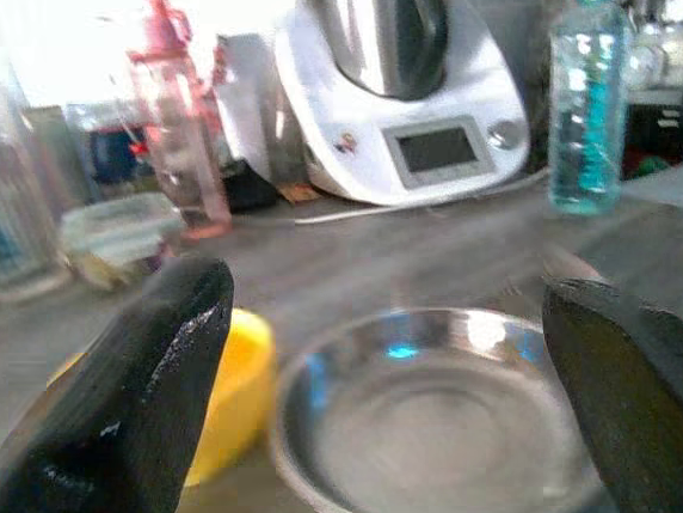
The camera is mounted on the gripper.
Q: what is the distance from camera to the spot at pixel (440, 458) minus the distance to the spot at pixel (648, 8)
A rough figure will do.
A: -48 cm
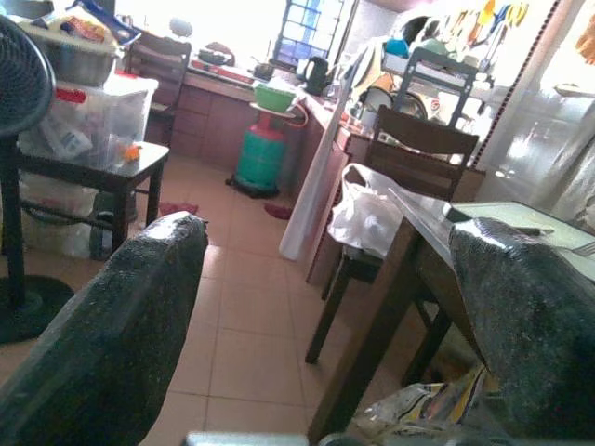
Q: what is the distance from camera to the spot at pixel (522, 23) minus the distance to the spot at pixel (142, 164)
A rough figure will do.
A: 20 cm
